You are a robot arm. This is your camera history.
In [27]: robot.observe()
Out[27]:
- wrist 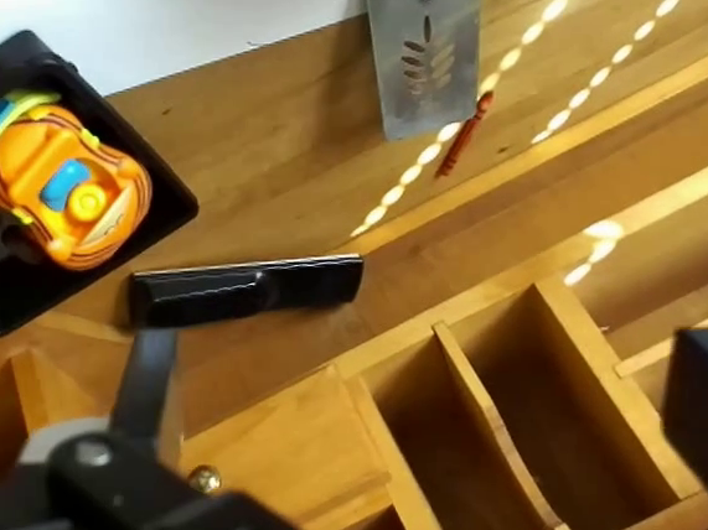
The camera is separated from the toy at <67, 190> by 0.493 meters.
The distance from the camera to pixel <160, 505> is 0.099 meters.
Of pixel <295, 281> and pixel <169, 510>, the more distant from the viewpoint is pixel <295, 281>.
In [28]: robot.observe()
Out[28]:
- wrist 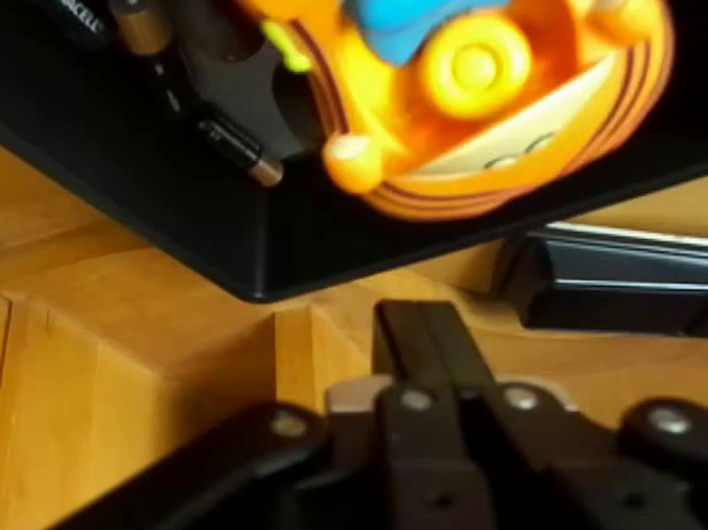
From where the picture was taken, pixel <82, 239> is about 0.354 meters away.
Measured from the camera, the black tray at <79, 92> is 0.248 meters away.
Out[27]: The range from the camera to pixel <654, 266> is 0.671 meters.
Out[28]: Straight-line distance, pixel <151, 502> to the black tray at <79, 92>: 0.173 meters.
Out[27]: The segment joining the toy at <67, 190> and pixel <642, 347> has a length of 0.449 meters.
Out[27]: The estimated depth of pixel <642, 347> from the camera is 0.716 meters.
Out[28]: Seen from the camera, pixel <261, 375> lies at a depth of 0.439 meters.
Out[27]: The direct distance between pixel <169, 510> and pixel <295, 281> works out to 0.641 meters.
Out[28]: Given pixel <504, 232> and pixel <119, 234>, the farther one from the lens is pixel <119, 234>.
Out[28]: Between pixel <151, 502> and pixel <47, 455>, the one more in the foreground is pixel <151, 502>.
